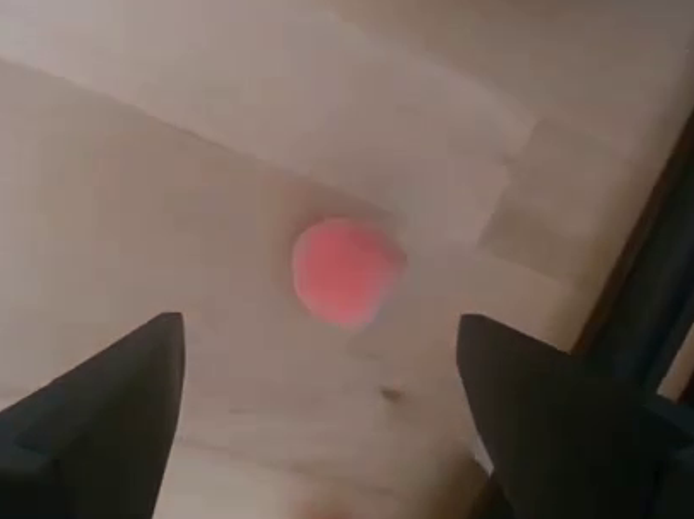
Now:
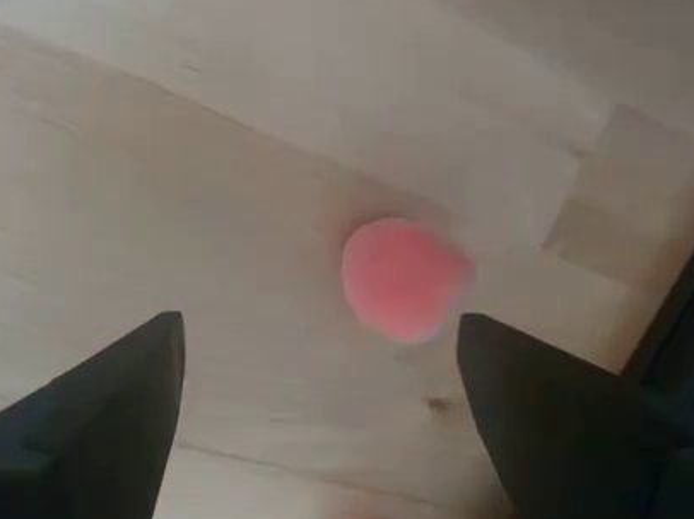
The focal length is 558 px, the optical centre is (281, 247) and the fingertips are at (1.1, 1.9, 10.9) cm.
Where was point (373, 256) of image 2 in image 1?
[320, 254]
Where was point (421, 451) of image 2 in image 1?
[379, 442]
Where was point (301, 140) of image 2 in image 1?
[256, 152]
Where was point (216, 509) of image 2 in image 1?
[189, 499]
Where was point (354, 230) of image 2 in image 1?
[302, 230]
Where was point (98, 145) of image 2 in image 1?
[84, 160]
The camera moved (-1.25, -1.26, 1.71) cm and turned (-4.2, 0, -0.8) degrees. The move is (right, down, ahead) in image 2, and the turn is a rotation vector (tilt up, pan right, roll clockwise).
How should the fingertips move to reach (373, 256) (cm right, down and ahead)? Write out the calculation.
Same point in image 1: (320, 254)
Lens distortion: small
Without the rotation = (320, 254) rotated by (4.2, 0, 0.8) degrees = (320, 214)
Shift in x = 320 − 373 = -53 px
Pixels from centre = 320 − 281 = 39 px
Depth = (focal length × move right − pixels from centre × move ahead) ÷ shift = (558 × (-1.25) − 39 × 1.71) ÷ (-53) = (-697.5 − 66.69) ÷ (-53) = -764.19 ÷ (-53) = 14.4 cm
Right of the camera = (x − centre x) × depth ÷ focal length = (373 − 281) × 14.4 ÷ 558 = 2.4 cm
Down from the camera = (y − centre y) × depth ÷ focal length = (256 − 247) × 14.4 ÷ 558 = 0.2 cm
From the fingertips = (right, down, depth) − fingertips = (2.4, 0.2, 14.4) − (1.1, 1.9, 10.9) = (1.3, -1.7, 3.5) cm
Would closing now pinch that exact spot? no
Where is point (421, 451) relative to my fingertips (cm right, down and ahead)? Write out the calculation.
Same point in image 1: (379, 442)
Lens distortion: small
Without the rotation = (379, 442) rotated by (4.2, 0, 0.8) degrees = (374, 398)
Shift in y = 398 − 451 = -53 px
Pixels from centre = 398 − 247 = 151 px
Depth = (focal length × move down − pixels from centre × move ahead) ÷ shift = (558 × (-1.26) − 151 × 1.71) ÷ (-53) = (-703.08 − 258.21) ÷ (-53) = -961.29 ÷ (-53) = 18.1 cm
Right of the camera = (x − centre x) × depth ÷ focal length = (421 − 281) × 18.1 ÷ 558 = 4.5 cm
Down from the camera = (y − centre y) × depth ÷ focal length = (451 − 247) × 18.1 ÷ 558 = 6.6 cm
From the fingertips = (right, down, depth) − fingertips = (4.5, 6.6, 18.1) − (1.1, 1.9, 10.9) = (3.4, 4.7, 7.2) cm
Would closing now pinch that exact spot? no
